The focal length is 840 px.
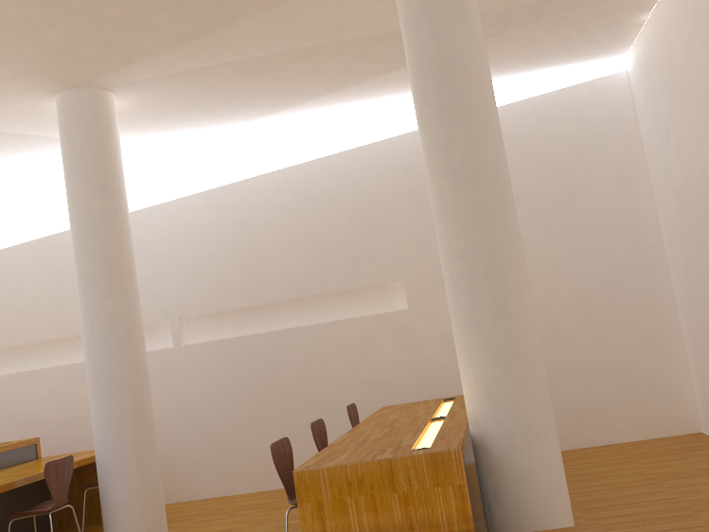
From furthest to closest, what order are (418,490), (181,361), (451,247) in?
1. (181,361)
2. (451,247)
3. (418,490)

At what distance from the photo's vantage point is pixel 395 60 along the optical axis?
20.7ft

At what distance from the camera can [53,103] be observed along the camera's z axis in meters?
6.30

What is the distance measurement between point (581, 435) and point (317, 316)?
8.30 feet

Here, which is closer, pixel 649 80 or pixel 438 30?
pixel 438 30

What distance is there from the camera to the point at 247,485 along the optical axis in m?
7.54

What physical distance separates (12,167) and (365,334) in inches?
143

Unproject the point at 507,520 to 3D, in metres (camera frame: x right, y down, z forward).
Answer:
(0.73, 1.21, 4.07)

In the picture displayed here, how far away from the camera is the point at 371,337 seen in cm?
746

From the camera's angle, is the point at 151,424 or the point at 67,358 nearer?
the point at 151,424

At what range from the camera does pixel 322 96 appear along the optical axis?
6.93 m

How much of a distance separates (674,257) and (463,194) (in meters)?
3.36

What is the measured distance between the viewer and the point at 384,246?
295 inches

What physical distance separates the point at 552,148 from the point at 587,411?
227 cm

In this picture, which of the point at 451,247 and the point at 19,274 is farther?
the point at 19,274

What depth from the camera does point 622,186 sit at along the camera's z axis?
23.7 feet

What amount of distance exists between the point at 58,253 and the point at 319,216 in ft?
8.40

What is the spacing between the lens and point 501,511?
4091 mm

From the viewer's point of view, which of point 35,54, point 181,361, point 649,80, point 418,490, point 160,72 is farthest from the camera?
point 181,361

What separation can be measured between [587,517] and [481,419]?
1050 mm

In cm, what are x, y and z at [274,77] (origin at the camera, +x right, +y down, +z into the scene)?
(-60, -144, 633)

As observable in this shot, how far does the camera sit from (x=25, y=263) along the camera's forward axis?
8.04 metres

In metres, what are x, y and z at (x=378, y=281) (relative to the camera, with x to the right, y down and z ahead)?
(0.21, 0.14, 7.49)
